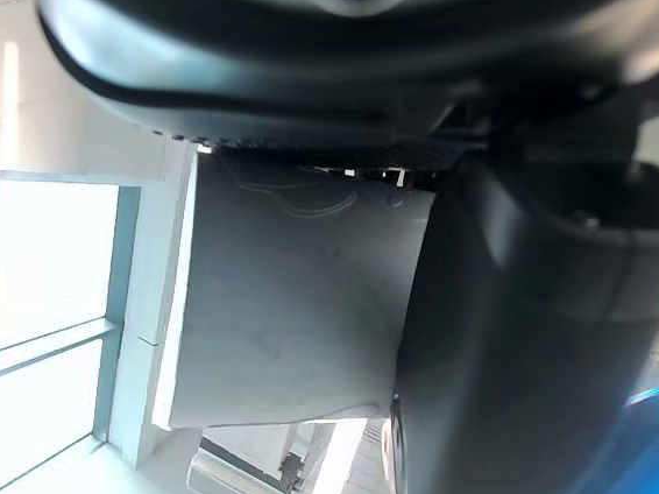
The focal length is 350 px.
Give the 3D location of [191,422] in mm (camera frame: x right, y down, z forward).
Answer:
(-30, 38, 75)

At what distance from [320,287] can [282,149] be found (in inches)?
1.22

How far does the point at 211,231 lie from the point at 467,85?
0.172 feet

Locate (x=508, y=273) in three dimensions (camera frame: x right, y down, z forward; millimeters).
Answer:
(24, 3, 46)

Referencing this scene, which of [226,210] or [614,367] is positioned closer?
[614,367]

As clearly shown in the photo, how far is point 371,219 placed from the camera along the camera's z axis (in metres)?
0.08

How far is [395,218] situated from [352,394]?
0.04m

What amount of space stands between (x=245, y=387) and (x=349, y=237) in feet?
0.13

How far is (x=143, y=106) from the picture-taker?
5.6 cm

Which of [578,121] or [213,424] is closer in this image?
[578,121]

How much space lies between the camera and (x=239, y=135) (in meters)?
0.06

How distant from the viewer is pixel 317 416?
0.08 meters

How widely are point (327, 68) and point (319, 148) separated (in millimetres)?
19

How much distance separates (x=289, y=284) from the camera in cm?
7.7

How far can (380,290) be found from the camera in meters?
0.08

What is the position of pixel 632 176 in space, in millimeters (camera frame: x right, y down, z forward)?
(40, -9, 47)

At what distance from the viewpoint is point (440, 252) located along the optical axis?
0.204 ft

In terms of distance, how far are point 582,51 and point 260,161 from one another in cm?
5.6

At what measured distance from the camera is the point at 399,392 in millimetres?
78

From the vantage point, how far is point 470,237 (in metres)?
0.05
